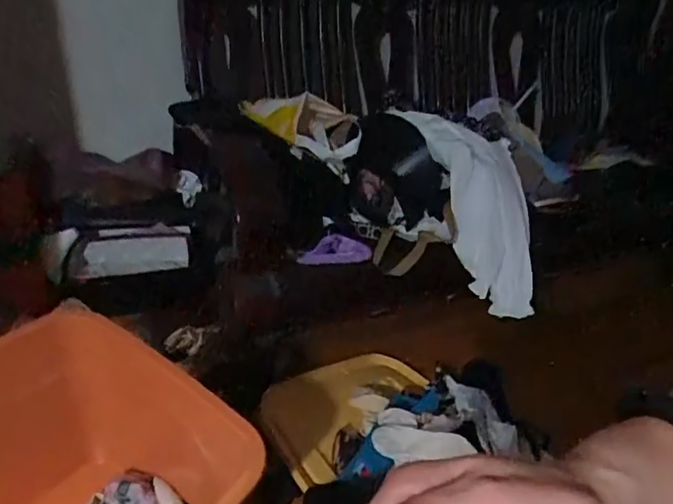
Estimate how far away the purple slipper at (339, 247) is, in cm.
118.3
